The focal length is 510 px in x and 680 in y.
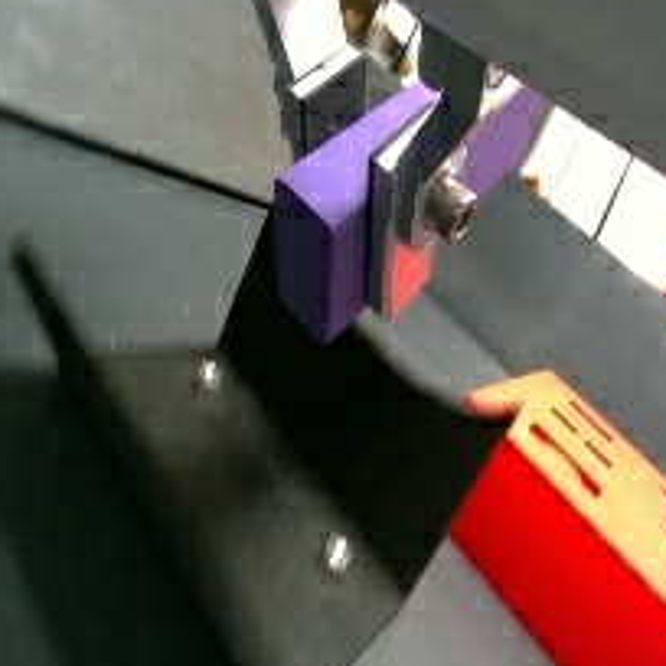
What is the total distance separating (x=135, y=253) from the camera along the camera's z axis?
27.3cm

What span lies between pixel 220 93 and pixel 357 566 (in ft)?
1.149

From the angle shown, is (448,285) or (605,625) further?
(448,285)

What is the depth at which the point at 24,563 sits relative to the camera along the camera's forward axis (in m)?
0.125

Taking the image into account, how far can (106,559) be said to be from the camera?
0.138m

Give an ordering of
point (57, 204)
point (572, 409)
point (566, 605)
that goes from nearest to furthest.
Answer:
point (566, 605)
point (57, 204)
point (572, 409)

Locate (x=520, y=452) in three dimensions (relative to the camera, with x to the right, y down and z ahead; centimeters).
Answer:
(8.8, 4.2, 23.5)

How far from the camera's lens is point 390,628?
0.601ft

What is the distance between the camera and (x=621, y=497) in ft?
0.903

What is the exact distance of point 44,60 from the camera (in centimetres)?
30.8

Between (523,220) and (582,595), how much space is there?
16.96 inches

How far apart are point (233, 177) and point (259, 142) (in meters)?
0.052

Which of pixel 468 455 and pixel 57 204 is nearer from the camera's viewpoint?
pixel 468 455

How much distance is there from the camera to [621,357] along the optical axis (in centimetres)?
53.0

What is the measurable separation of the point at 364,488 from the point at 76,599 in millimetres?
104

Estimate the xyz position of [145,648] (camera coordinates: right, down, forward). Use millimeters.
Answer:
(-48, 60, 128)

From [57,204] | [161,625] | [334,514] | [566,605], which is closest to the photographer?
[161,625]

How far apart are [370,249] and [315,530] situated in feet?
0.295

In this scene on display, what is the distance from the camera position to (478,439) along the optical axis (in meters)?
0.173

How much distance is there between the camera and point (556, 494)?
0.746 feet

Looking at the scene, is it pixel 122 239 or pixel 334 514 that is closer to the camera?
pixel 334 514

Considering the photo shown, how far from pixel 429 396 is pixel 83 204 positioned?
0.206 m

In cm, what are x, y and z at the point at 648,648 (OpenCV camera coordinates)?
(13.2, 9.9, 20.8)
